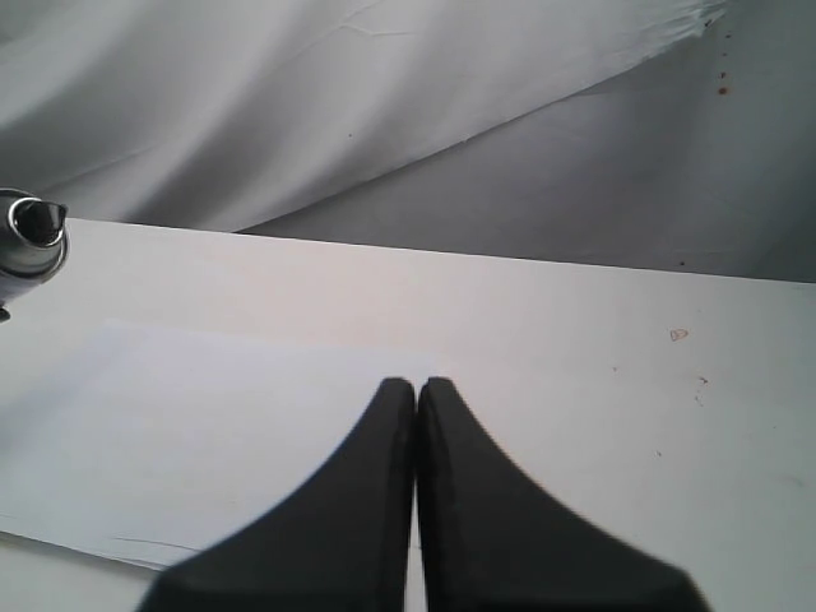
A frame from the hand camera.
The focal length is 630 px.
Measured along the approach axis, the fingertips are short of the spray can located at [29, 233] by 255 mm.
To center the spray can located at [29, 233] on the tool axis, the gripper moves 216 mm left and 30 mm down.
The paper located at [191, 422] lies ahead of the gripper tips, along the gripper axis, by 287 mm.
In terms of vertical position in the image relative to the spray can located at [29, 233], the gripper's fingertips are further down.
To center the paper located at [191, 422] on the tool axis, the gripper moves 151 mm left and 179 mm down.
